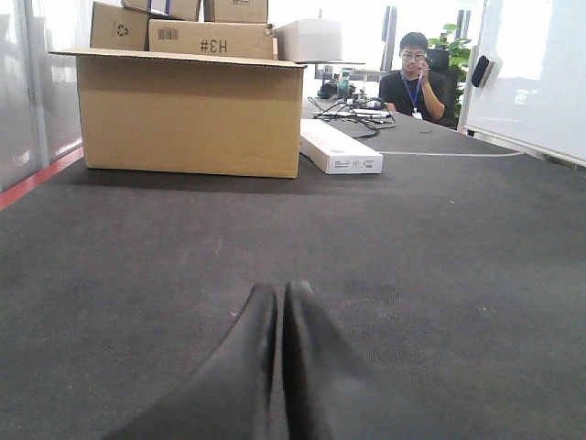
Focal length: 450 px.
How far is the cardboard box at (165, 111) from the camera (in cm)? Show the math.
True size ≈ 44.4 cm
Endpoints: (80, 107), (299, 119)
Size in pixels = √((299 - 80)² + (119 - 107)²) = 219 px
Distance = focal length × true size / size in pixels = 450 × 44.4 / 219 = 91.2 cm
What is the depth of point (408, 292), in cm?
53.1
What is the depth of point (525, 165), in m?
1.255
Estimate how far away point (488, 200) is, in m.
0.921
